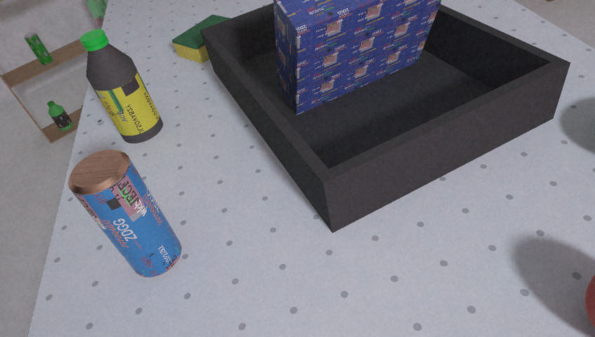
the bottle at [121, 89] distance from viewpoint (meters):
0.546
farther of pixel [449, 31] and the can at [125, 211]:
pixel [449, 31]
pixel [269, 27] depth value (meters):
0.697
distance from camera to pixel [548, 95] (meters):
0.466
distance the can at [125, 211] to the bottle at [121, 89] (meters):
0.240
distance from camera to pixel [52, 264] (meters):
0.469
